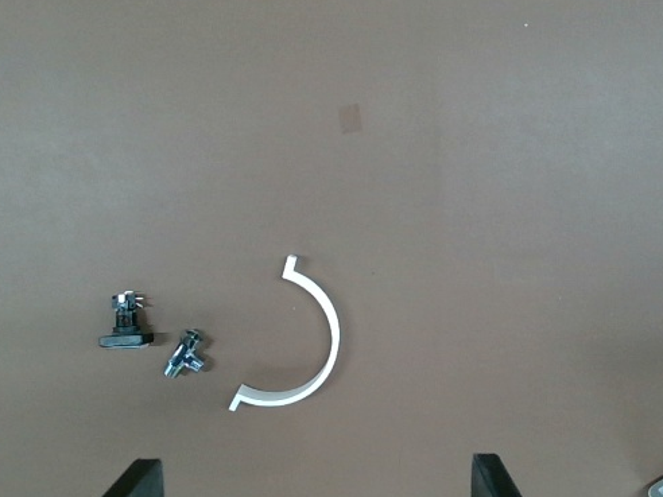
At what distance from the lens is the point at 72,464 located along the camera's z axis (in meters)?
0.647

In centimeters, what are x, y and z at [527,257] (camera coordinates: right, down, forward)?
(22.5, 1.1, 58.9)

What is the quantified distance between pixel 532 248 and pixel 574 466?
0.890 feet

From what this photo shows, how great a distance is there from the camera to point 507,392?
0.603m

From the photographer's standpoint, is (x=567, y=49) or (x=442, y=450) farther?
(x=442, y=450)

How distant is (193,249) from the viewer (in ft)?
2.014

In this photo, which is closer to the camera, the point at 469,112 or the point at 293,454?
the point at 469,112

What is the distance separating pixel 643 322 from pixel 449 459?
0.279 m

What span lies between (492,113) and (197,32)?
1.112 ft

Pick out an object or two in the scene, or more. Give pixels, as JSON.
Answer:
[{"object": "white half ring", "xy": [334, 334]}]

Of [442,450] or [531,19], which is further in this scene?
[442,450]

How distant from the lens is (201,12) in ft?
1.936

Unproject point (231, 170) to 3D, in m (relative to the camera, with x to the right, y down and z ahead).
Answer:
(-0.114, -0.088, 0.603)

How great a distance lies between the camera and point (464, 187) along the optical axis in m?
0.587

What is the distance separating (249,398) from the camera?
607mm

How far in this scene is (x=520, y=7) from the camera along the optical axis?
567 mm

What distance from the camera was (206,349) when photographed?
0.622m

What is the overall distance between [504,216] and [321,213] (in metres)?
0.208
